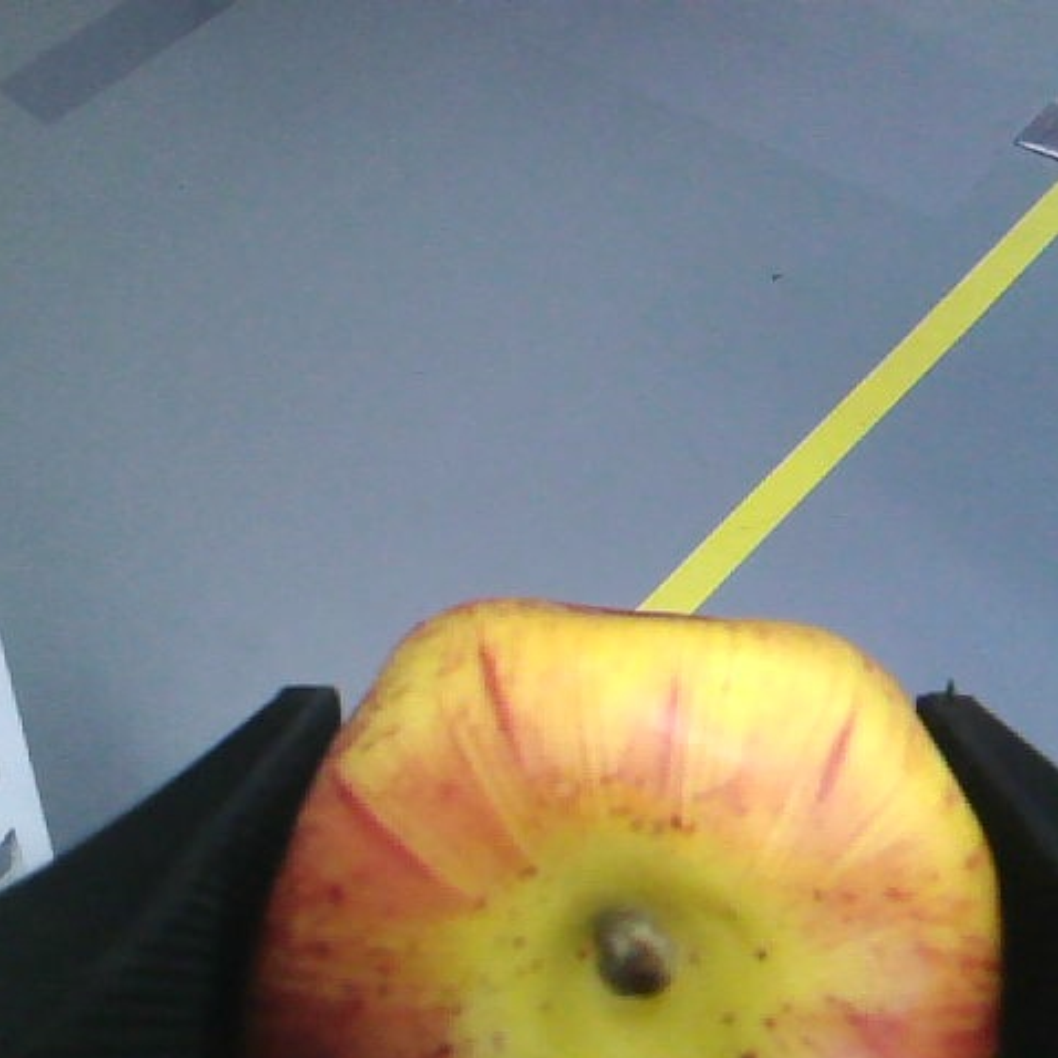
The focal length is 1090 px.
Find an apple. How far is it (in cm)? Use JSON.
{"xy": [598, 835], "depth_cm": 8.9}
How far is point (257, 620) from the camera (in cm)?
130.9
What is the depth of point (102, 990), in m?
0.06
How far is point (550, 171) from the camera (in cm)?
170.3
